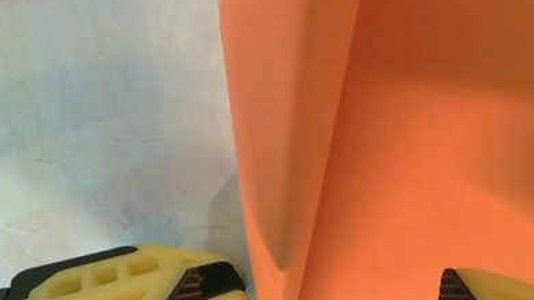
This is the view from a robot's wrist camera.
How much lateral travel brings the tool tip in line with the thin bright orange paper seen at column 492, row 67? Answer: 3 centimetres to the right
If I'm looking through this camera, how far away is the thin bright orange paper? Answer: 10 centimetres
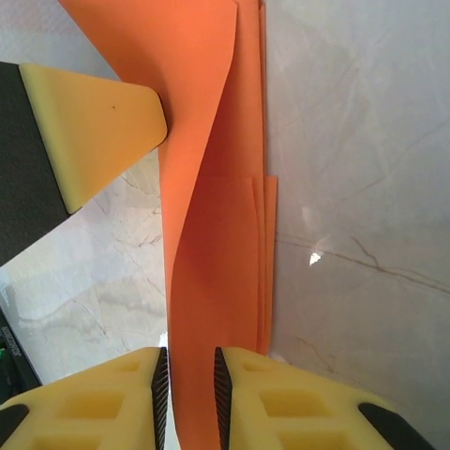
If I'm looking through this camera, how far away is the thin bright orange paper seen at column 194, row 51? Answer: 9 centimetres
